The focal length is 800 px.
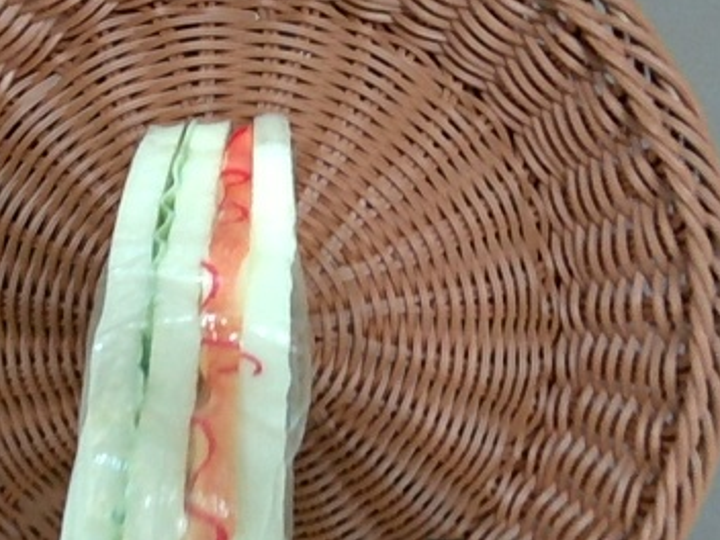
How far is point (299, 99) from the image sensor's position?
0.26m

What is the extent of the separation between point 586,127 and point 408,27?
0.06 meters

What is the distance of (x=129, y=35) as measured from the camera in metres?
0.25

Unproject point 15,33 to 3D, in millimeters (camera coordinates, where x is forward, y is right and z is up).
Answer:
(237, -107, 74)

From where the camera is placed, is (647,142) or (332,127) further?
(332,127)

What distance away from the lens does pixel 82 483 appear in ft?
0.55

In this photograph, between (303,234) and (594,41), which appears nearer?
(594,41)

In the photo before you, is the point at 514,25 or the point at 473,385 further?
the point at 473,385

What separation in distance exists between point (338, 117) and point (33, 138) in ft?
0.33

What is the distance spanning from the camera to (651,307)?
0.25 meters

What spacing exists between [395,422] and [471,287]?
0.05 metres

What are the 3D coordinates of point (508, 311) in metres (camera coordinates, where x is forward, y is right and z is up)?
(0.276, 0.049, -0.014)

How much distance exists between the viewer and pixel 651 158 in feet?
0.77

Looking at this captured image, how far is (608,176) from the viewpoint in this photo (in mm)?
251

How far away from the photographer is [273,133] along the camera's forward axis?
225mm

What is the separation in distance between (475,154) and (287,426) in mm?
128

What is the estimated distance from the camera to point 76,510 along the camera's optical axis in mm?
164
